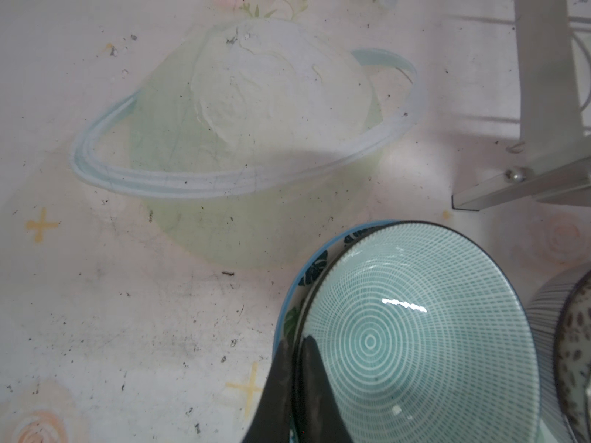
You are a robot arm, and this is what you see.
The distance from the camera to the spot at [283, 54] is 20.2 centimetres.
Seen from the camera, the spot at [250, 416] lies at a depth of 16.6 centimetres.
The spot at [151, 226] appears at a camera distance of 18.3 centimetres.
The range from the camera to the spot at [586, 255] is 17.9 centimetres.
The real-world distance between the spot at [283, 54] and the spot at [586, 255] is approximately 26.9 centimetres.
